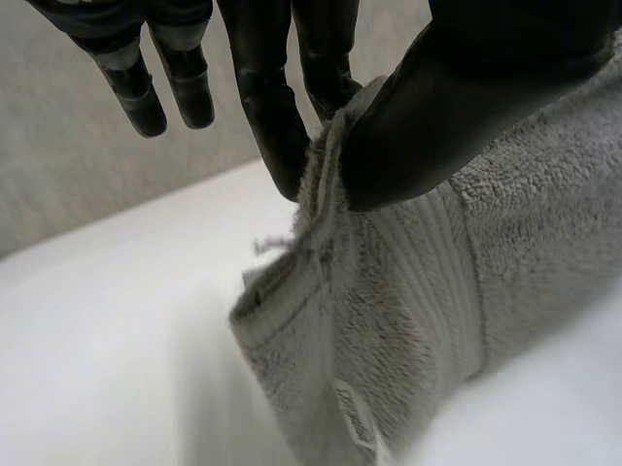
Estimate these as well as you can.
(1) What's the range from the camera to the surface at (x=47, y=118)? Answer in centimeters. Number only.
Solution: 58.9
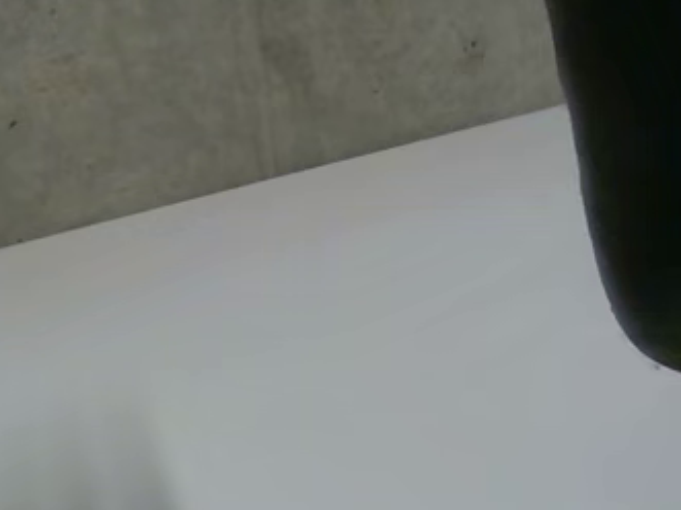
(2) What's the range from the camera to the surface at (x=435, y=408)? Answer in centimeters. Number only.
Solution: 35.8
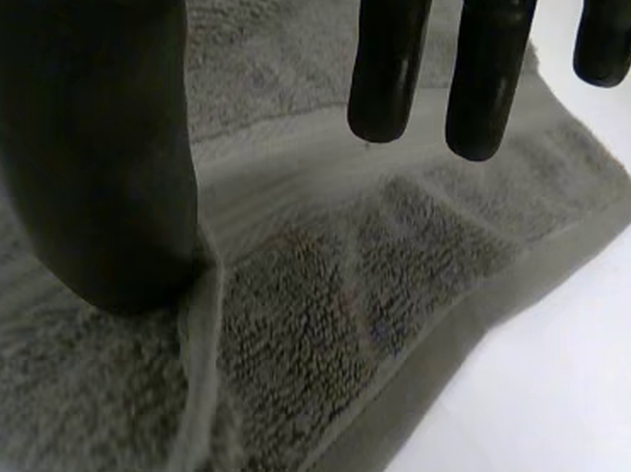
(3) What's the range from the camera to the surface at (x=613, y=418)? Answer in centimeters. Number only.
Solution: 24.2
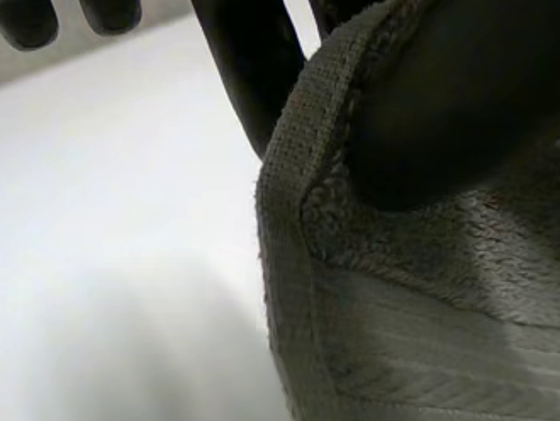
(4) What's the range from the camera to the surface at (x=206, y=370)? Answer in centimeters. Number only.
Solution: 27.4
